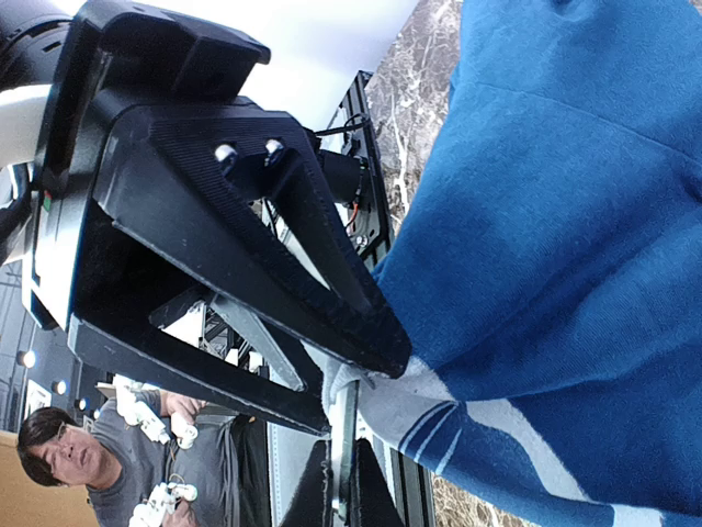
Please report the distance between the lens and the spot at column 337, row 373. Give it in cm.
The depth is 9 cm.
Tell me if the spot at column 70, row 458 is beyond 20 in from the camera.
Yes
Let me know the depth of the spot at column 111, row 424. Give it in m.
Close to 0.94 m.
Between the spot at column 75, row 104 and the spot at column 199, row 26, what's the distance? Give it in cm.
Roughly 3 cm.
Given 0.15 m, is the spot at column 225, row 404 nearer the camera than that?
Yes
